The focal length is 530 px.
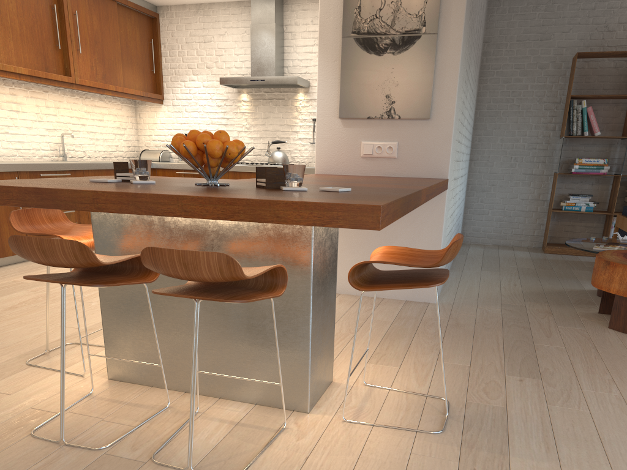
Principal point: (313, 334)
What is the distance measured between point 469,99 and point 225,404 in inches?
162

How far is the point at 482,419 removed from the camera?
228 cm

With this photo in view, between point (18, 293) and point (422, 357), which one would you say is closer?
point (422, 357)

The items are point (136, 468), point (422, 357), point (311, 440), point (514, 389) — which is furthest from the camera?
point (422, 357)

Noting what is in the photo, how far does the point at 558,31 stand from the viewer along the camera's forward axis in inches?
240

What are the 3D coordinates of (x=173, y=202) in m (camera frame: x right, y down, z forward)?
(-0.46, -0.43, 1.74)

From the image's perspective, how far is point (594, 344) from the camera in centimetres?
325

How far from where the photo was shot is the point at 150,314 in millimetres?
2385

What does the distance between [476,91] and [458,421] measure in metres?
5.14

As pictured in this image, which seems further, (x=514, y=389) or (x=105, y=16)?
(x=105, y=16)

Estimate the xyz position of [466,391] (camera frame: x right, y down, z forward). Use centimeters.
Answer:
(73, 27, 255)

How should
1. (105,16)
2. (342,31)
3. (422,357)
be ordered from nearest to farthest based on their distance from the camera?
(422,357) → (342,31) → (105,16)

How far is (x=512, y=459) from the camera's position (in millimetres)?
1978

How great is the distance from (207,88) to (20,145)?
246 centimetres

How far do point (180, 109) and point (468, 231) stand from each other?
4154 mm

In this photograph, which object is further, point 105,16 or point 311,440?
point 105,16

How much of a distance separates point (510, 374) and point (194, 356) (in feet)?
5.66

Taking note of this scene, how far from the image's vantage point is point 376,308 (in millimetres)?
3917

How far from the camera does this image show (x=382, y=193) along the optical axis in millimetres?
2037

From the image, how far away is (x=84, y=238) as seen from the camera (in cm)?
253

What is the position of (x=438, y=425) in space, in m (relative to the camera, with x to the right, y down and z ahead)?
(0.52, 0.38, 2.21)

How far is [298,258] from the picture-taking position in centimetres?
209

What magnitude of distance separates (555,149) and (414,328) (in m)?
4.35
